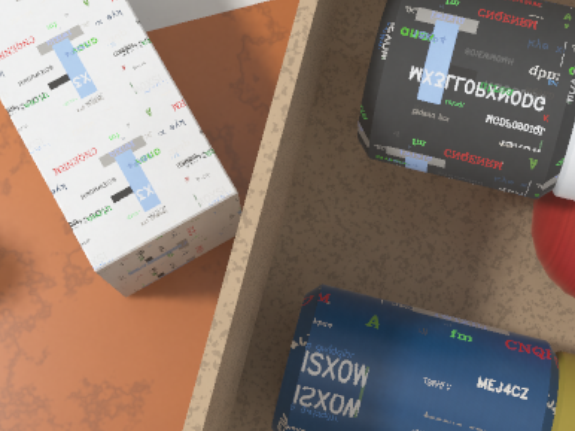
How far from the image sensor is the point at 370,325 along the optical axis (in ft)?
1.683

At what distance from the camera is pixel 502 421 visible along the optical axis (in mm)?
501

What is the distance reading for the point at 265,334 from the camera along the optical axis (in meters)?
0.576

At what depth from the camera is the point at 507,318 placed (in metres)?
0.577

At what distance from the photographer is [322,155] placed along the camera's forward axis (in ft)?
1.934

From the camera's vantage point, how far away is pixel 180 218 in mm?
491
